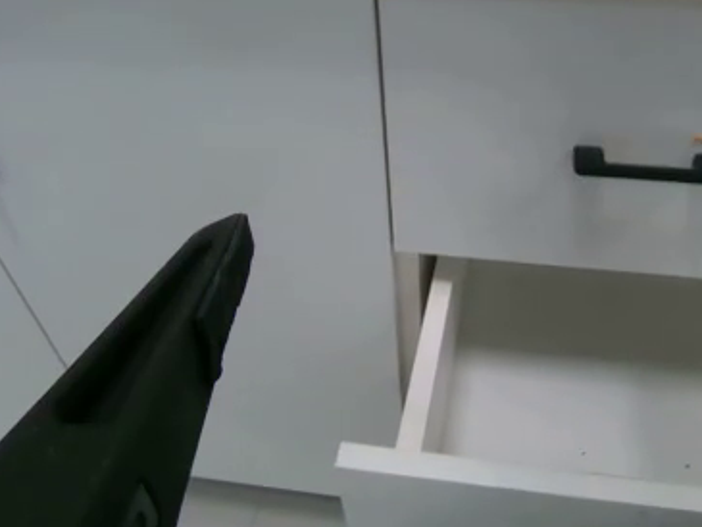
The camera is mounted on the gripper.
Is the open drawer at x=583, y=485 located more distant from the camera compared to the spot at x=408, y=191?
no
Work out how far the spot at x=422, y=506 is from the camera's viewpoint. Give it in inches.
It's roughly 15.4in from the lens.
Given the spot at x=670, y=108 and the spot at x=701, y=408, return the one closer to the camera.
The spot at x=670, y=108.
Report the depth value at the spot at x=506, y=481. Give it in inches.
Maybe 14.1in.
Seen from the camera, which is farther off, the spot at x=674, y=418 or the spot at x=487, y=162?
It would be the spot at x=674, y=418.
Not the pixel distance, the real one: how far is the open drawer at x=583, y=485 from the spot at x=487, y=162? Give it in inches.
8.7in or so.
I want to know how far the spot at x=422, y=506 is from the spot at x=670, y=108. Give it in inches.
Somewhere around 11.7in.
